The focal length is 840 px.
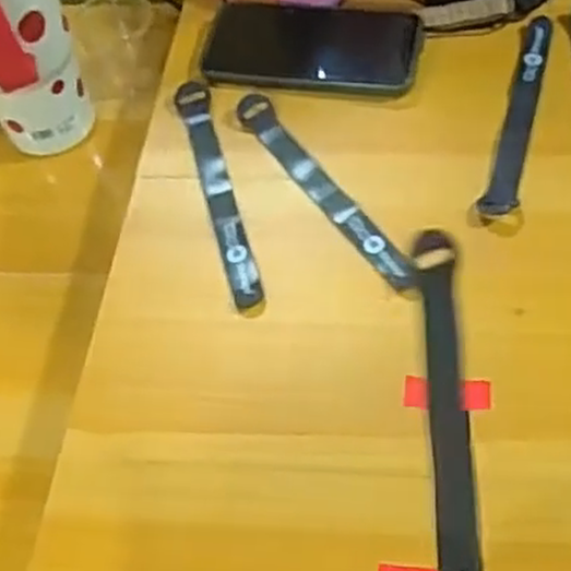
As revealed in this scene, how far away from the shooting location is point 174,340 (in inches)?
20.49

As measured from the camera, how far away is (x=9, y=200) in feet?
2.238

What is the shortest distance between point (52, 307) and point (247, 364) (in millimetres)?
177

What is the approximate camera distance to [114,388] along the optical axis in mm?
507

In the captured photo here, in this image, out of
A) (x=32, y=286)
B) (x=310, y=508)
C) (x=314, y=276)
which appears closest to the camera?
(x=310, y=508)

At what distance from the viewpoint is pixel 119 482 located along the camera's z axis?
1.576ft

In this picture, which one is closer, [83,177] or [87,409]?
[87,409]

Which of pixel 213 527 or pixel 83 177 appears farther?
pixel 83 177

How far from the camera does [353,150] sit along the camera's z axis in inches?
23.22

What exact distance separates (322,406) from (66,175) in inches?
13.25

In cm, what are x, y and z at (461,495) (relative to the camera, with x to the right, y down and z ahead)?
(6.5, 7.7, 31.3)

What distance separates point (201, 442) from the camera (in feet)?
1.604

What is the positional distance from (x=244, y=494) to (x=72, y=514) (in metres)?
0.093

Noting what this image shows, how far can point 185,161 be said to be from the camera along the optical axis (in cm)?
60.4

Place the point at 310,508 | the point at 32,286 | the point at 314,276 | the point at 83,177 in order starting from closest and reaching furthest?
1. the point at 310,508
2. the point at 314,276
3. the point at 32,286
4. the point at 83,177

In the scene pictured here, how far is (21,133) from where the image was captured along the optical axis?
66.4 centimetres

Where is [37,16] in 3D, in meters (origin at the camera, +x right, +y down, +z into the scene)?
(-0.173, -0.188, 0.586)

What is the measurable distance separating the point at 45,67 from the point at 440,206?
30.1 centimetres

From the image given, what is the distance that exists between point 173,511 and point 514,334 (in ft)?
0.725

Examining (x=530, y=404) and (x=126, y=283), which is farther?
(x=126, y=283)

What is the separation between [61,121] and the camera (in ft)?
2.183

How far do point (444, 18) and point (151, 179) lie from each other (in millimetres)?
260

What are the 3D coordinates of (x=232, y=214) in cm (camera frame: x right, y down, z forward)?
(-3.6, -4.8, 57.0)
